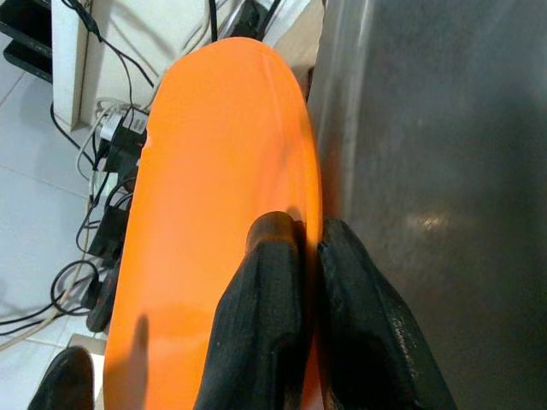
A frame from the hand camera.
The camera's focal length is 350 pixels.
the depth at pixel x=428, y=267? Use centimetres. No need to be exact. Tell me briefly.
Pixel x=428, y=267 lies at roughly 14 cm from the camera.
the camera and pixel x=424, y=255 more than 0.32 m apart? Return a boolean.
false
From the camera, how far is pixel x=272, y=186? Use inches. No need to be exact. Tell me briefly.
From where the picture was taken, pixel x=272, y=186 is about 6 in away.
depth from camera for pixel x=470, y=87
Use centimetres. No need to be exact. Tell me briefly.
Measured from the camera, pixel x=470, y=87 is 20 cm away.
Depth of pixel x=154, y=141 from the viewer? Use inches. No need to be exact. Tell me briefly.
The camera is separated from pixel x=154, y=141 by 10 in.
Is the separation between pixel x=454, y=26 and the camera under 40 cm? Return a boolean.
true
